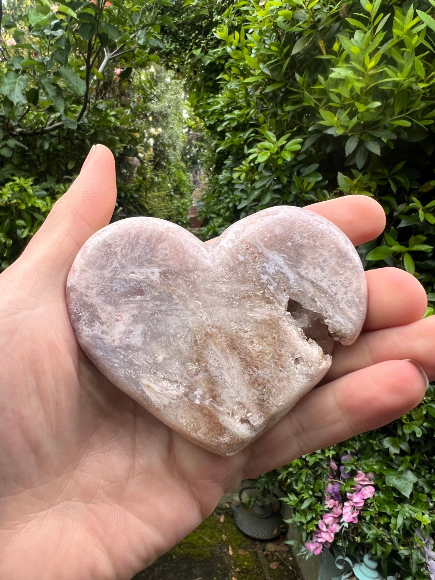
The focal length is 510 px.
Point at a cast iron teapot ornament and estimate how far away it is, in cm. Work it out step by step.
Location: (258, 518)
Edges: (231, 503), (281, 533)
Span in the image = sqrt((281 - 231)^2 + (533 - 503)^2) = 58 px
Actual span: about 14.4 cm
Distance = focal length * actual span / span in the image = 510 * 14.4 / 58 = 126.6 cm
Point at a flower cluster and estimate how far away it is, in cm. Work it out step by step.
Location: (340, 507)
Edges: (314, 553), (359, 471)
Span in the image = sqrt((359 - 314)^2 + (553 - 471)^2) = 94 px
Actual span: about 16.6 cm
Distance = focal length * actual span / span in the image = 510 * 16.6 / 94 = 90.1 cm
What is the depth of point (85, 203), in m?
0.716
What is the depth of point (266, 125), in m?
0.996
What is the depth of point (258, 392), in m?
0.662
